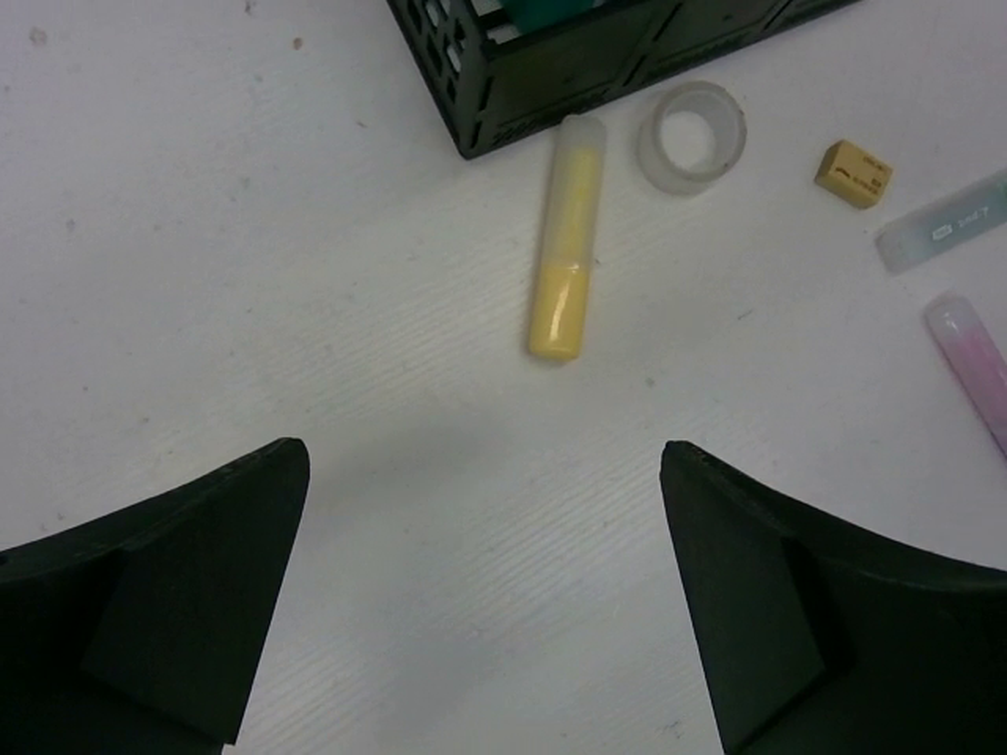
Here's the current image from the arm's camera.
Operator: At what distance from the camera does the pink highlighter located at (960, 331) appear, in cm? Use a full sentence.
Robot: In camera coordinates, the pink highlighter located at (960, 331) has a depth of 32.1 cm.
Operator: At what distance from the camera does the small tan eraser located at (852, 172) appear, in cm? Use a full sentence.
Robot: In camera coordinates, the small tan eraser located at (852, 172) has a depth of 31.3 cm.
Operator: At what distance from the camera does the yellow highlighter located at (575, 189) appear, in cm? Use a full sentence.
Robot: In camera coordinates, the yellow highlighter located at (575, 189) has a depth of 28.6 cm.
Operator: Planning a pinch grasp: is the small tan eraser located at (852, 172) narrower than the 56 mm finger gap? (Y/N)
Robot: Y
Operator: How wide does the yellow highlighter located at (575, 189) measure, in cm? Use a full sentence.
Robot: To grasp the yellow highlighter located at (575, 189), the gripper must open about 2.3 cm.
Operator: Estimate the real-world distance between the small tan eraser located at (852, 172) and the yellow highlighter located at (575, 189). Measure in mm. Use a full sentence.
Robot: In the real scene, the small tan eraser located at (852, 172) and the yellow highlighter located at (575, 189) are separated by 149 mm, point to point.
